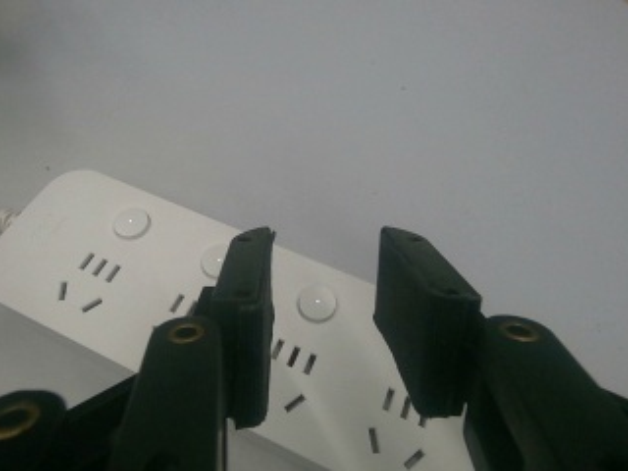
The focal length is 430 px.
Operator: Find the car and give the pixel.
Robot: Car not found
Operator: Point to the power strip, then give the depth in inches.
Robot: x=106, y=285, 6.3 inches
